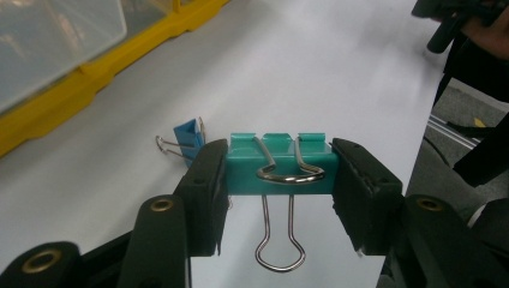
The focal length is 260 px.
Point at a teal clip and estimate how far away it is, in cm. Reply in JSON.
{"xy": [288, 177], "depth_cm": 8.8}
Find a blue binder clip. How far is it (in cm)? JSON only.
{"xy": [190, 131], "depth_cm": 20.9}
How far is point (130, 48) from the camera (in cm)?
25.2
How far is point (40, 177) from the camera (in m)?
0.202
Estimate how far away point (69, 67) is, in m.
0.116
